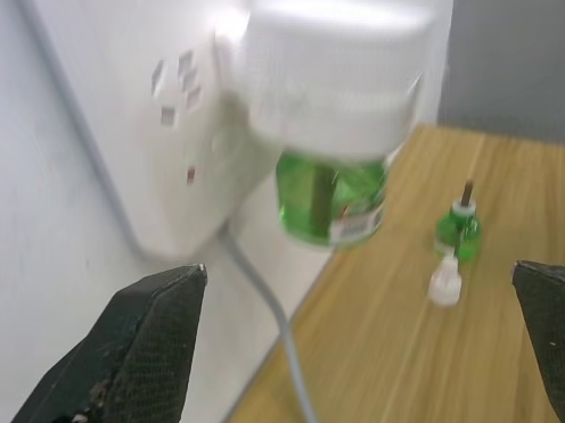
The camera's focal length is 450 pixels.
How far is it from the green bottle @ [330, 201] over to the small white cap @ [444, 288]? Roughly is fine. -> 9 in.
